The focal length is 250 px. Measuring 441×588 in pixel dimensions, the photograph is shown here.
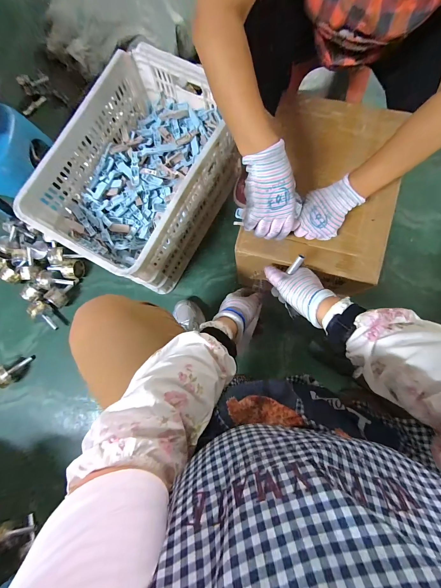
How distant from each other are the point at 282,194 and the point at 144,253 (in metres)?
0.321

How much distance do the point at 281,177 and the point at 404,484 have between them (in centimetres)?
39.6

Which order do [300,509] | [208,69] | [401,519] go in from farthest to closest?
1. [208,69]
2. [401,519]
3. [300,509]

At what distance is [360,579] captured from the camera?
0.426ft

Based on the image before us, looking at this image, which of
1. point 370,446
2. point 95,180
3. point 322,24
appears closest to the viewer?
point 370,446

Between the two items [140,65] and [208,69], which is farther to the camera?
[140,65]

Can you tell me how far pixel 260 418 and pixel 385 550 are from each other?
9.17 inches

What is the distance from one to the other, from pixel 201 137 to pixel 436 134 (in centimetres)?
57.8

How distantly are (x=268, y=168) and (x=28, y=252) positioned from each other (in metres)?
0.886

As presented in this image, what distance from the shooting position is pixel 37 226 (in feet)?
1.971

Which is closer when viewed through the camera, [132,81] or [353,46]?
[353,46]

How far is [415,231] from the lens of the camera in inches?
35.11

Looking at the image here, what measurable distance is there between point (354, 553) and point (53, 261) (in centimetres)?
98.6

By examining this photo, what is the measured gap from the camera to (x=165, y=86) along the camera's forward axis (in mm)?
745

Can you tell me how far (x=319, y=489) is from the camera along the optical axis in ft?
0.543

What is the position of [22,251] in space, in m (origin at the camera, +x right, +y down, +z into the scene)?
(-0.685, -0.148, 0.880)

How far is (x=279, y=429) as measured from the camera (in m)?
0.254

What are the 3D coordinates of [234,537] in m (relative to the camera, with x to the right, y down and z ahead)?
(0.008, 0.146, 0.152)

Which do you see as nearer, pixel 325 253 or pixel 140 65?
pixel 325 253

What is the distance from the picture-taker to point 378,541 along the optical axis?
0.468 feet

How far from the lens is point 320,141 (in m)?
0.564

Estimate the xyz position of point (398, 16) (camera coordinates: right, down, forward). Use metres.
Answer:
(0.291, -0.454, 0.416)

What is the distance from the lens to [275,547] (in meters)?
0.144
